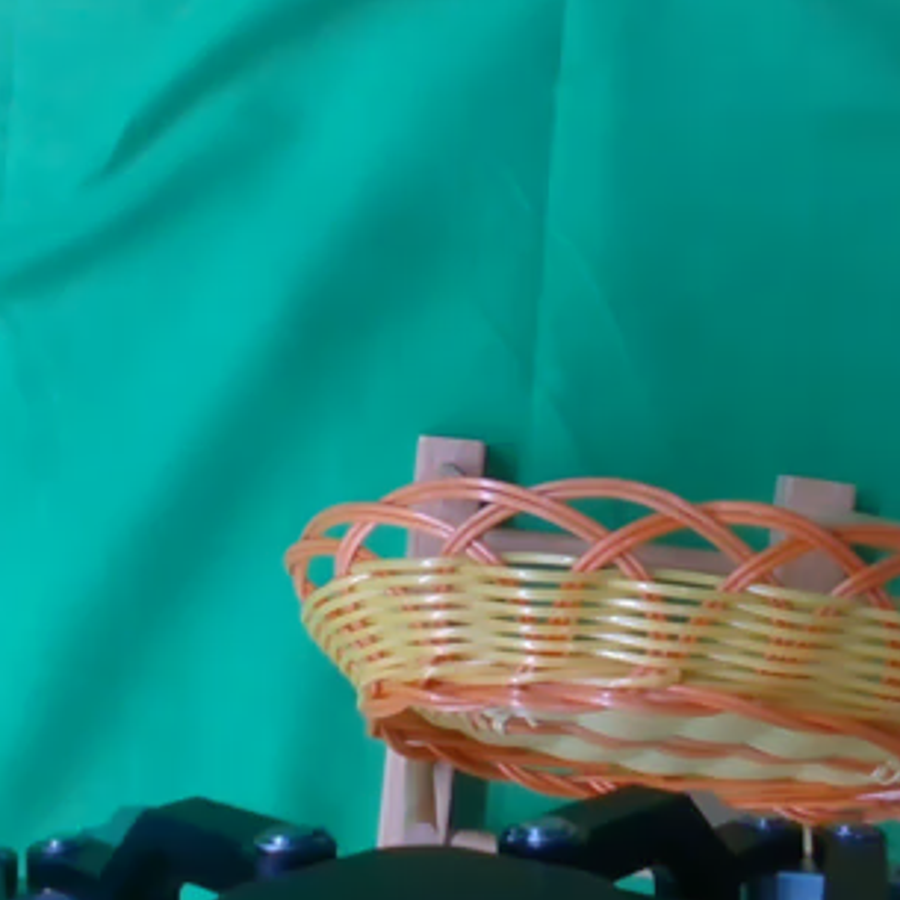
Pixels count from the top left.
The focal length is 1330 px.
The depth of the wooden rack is 397 mm.
